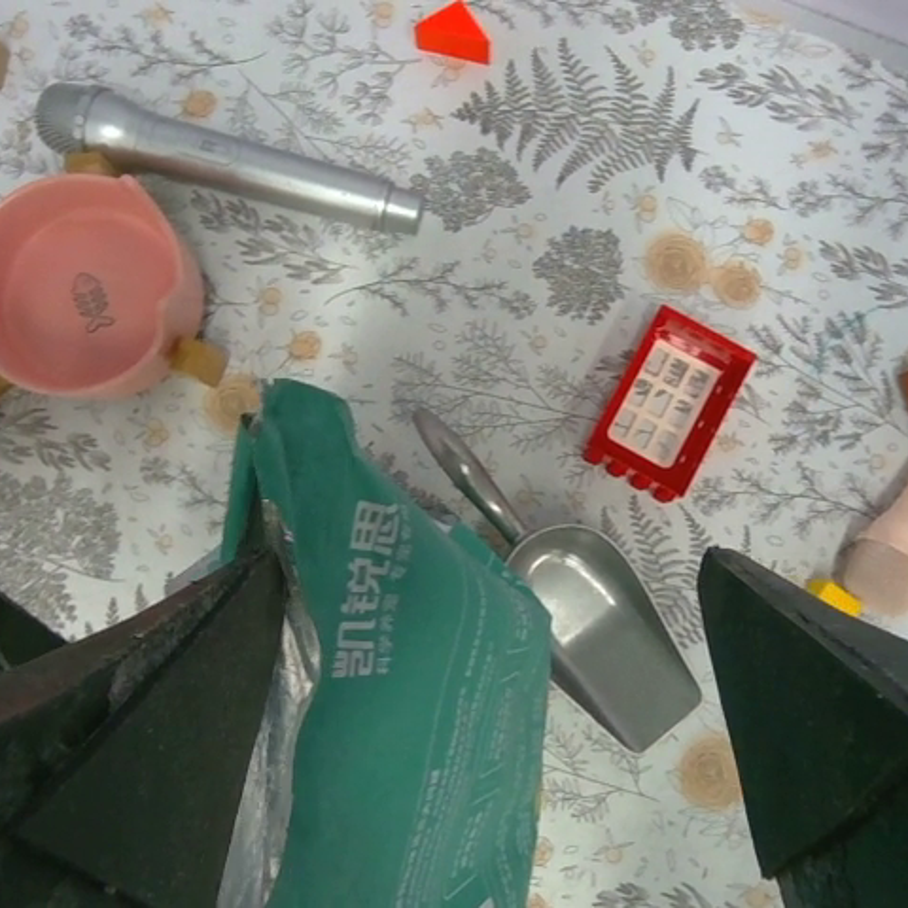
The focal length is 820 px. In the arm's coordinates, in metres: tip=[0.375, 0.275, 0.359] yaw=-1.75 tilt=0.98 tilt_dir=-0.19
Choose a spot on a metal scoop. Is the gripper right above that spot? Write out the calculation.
Metal scoop: at (623, 672)
Spot straight below the gripper: (487, 560)
Error right in the picture ≈ 0.079 m
Error up in the picture ≈ -0.068 m
Picture right, in the arm's axes = (cos(yaw), sin(yaw)) = (cos(-1.75), sin(-1.75)) = (-0.178, -0.984)
Picture up, in the arm's axes = (-sin(yaw), cos(yaw)) = (0.984, -0.178)
Move = error right · picture right + error up · picture up = 0.079 · (-0.178, -0.984) + (-0.068) · (0.984, -0.178) = (-0.081, -0.066) m
New position = tip + move = (0.375, 0.275) + (-0.081, -0.066) = (0.294, 0.209) m
Distance to move = √((-0.081)² + (-0.066)²) = 0.104 m
Lined up (within 0.02 m)? 0.104 ≥ 0.02, so no
